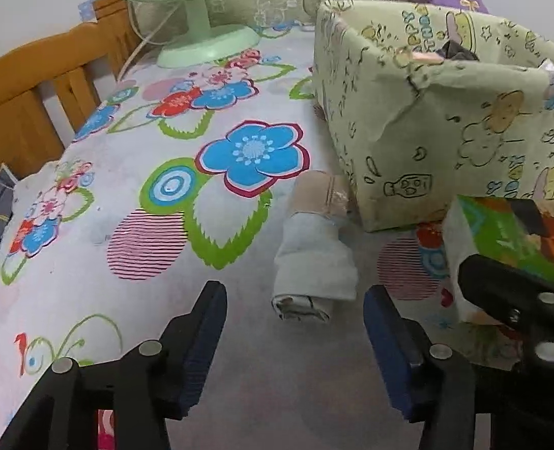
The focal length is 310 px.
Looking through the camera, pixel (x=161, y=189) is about 22.0 cm away.
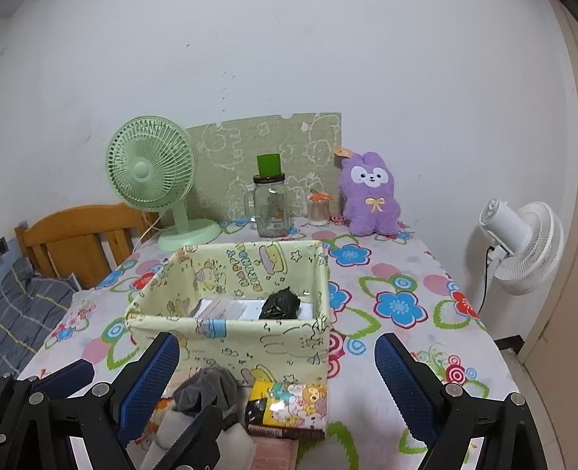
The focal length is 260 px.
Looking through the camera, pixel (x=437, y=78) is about 54.3 cm away.
